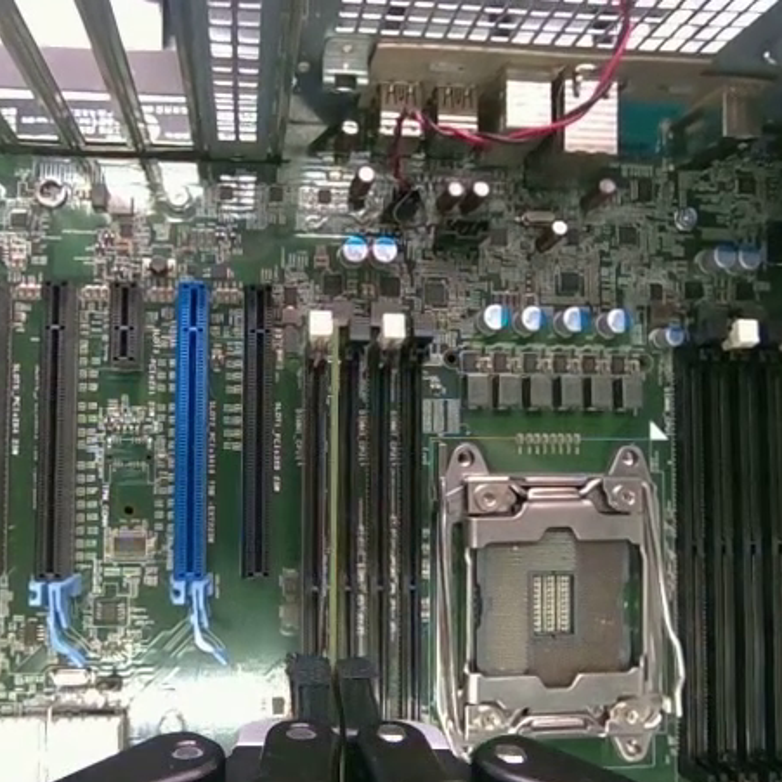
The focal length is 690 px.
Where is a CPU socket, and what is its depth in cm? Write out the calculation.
Location: (555, 640)
Endpoints: (557, 735), (560, 473)
Size in the image = sqrt((560 - 557)**2 + (735 - 473)**2) = 262 px
Actual size ~ 8.4 cm
Depth = focal length * actual size / size in the image = 690 * 8.4 / 262 = 22.1 cm
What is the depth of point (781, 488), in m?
0.23
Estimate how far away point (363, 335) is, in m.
0.20
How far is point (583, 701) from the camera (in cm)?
21.9
